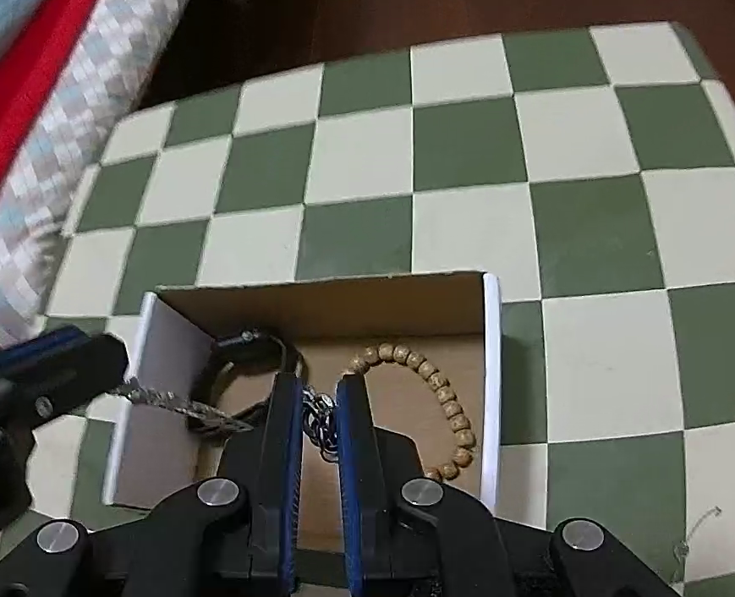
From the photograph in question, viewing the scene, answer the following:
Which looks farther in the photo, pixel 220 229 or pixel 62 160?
pixel 62 160

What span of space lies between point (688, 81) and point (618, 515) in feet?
0.997

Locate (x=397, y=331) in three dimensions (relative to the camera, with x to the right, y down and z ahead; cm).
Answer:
(1.6, 1.8, 28.7)

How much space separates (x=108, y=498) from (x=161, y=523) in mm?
191

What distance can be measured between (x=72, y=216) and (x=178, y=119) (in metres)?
0.138

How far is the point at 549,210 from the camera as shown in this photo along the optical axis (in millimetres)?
306

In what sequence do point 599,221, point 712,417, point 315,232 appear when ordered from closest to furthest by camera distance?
point 712,417 → point 599,221 → point 315,232

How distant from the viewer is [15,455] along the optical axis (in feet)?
0.282

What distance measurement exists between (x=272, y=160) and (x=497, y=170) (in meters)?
0.169

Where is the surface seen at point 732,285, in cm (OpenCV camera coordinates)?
(21.6, -0.3, 25.3)

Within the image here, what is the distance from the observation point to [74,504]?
11.96 inches

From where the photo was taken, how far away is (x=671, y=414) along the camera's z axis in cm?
23.8

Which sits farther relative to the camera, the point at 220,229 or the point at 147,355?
the point at 220,229

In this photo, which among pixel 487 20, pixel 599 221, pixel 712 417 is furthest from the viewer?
pixel 487 20

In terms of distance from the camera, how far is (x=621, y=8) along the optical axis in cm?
94.6

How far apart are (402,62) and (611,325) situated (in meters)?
0.262

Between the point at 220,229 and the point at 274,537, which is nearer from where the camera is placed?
the point at 274,537

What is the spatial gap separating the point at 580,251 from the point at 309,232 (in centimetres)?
17.6

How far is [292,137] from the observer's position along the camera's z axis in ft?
1.274

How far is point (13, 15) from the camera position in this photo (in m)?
0.555

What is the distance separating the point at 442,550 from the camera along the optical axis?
6.8cm

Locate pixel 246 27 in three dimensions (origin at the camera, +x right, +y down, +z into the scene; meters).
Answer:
(-0.319, -0.733, 1.252)

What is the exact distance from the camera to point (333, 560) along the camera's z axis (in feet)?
0.833
